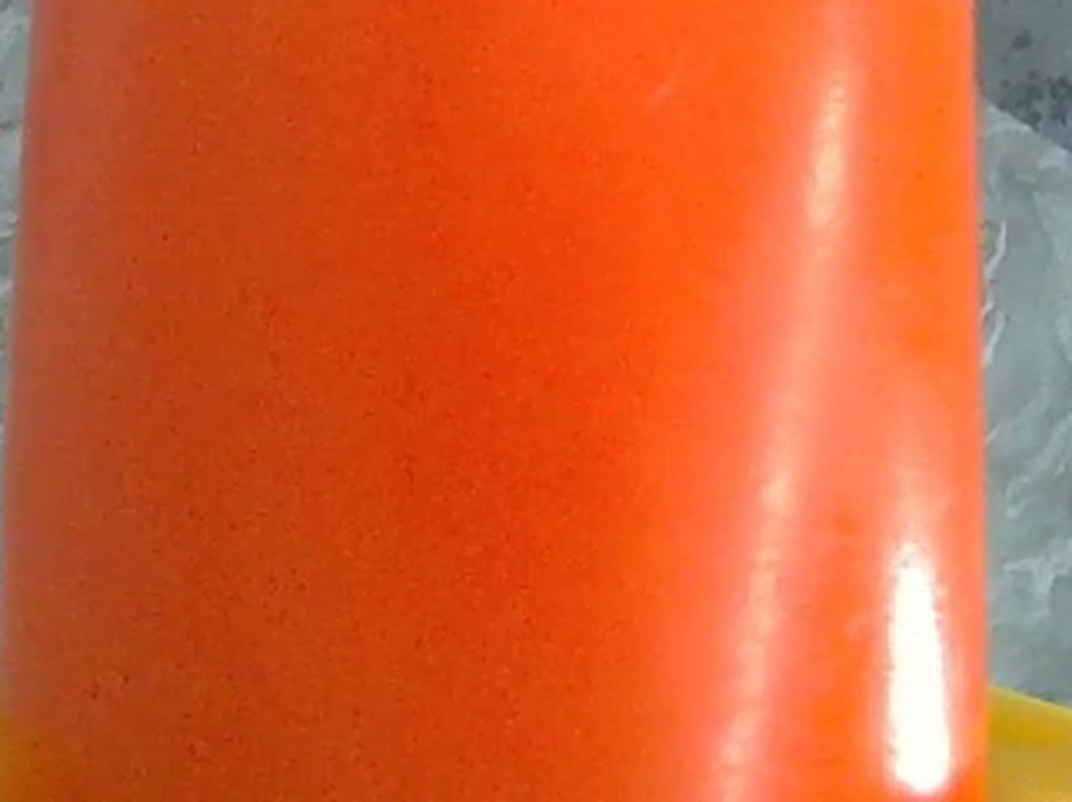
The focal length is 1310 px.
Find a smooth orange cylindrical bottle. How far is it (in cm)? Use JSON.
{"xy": [491, 663], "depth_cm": 5.2}
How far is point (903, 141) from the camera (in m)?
0.061
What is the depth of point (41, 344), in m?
0.062
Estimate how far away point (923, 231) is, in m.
0.062
